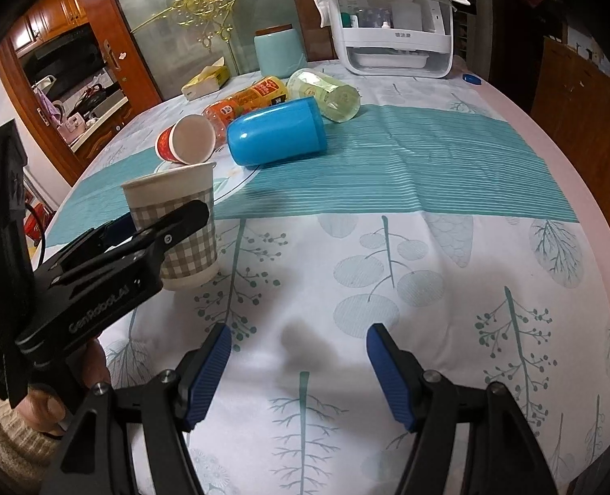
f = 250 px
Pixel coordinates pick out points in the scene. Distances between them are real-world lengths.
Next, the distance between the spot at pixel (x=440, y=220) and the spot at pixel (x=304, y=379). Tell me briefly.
Best guess: 16.6 centimeters.
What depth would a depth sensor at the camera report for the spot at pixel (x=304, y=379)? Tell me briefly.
13.9 centimeters from the camera.
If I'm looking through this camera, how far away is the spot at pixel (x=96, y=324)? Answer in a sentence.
The spot at pixel (x=96, y=324) sits about 7.0 centimeters away.
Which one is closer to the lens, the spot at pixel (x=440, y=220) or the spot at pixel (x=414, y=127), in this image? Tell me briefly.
The spot at pixel (x=440, y=220), it seems.
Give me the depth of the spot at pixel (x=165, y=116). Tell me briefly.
50.5 centimeters from the camera.
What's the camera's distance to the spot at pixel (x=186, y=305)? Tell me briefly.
Estimated at 18.3 centimeters.
